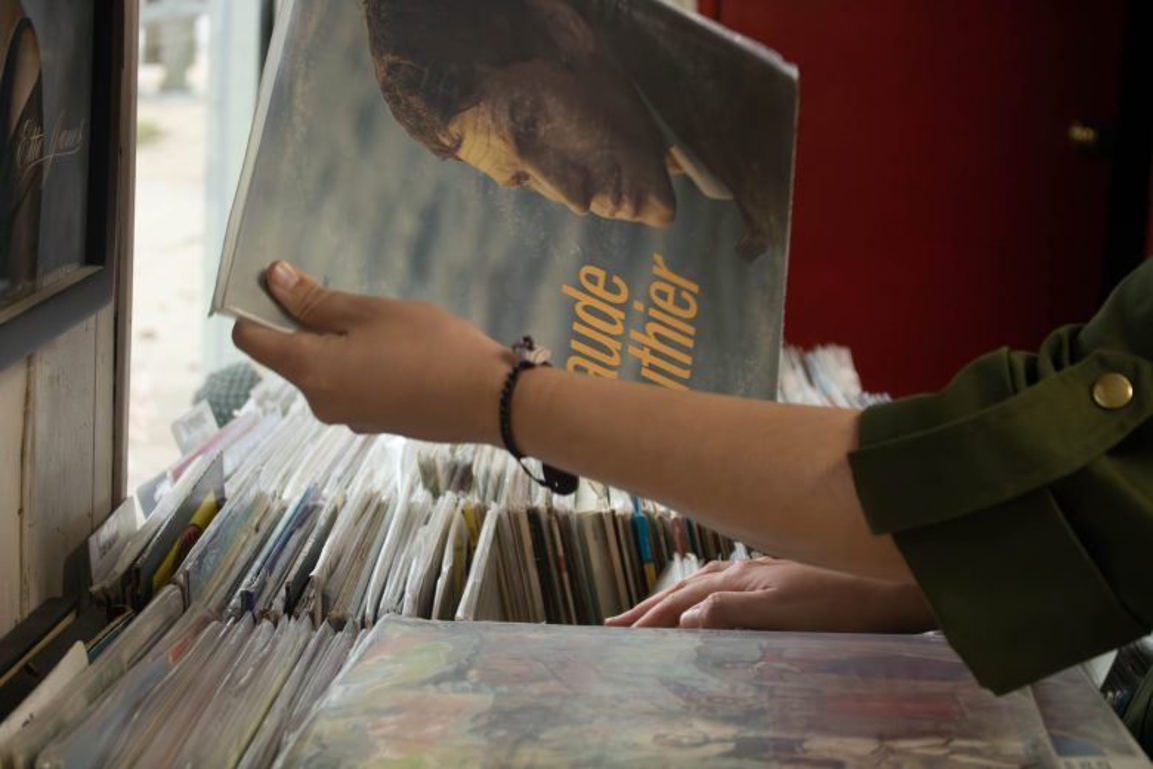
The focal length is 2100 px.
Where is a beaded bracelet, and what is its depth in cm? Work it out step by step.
Position in the image: (506, 417)
Edge pixels: (513, 345), (555, 493)
Span in the image = sqrt((555 - 513)^2 + (493 - 345)^2) = 154 px
True span: about 7.6 cm
Distance = focal length * true span / span in the image = 2100 * 7.6 / 154 = 103.6 cm
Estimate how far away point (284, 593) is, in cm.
121.6
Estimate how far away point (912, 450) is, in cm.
95.9
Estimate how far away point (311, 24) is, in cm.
113.0
